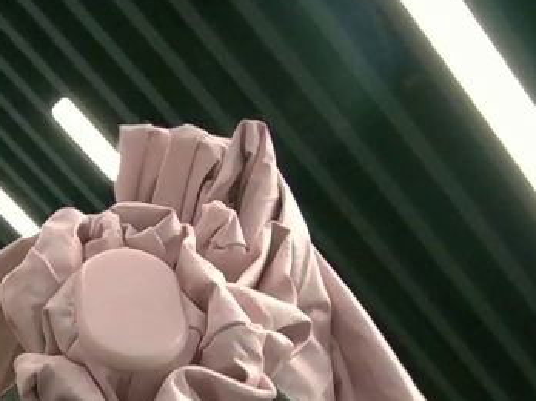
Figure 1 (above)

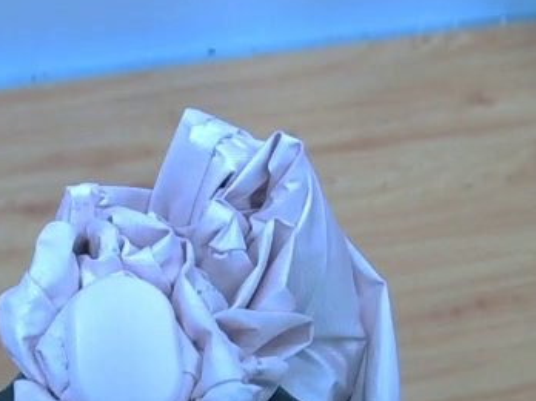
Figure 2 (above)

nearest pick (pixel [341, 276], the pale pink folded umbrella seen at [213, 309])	pale pink folded umbrella seen at [213, 309]
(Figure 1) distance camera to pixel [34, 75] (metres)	2.31
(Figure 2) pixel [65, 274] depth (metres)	0.10
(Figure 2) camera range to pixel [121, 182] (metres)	0.45
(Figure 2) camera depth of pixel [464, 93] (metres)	0.55
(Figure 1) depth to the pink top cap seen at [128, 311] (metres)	0.10
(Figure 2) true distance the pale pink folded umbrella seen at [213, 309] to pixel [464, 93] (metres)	0.48
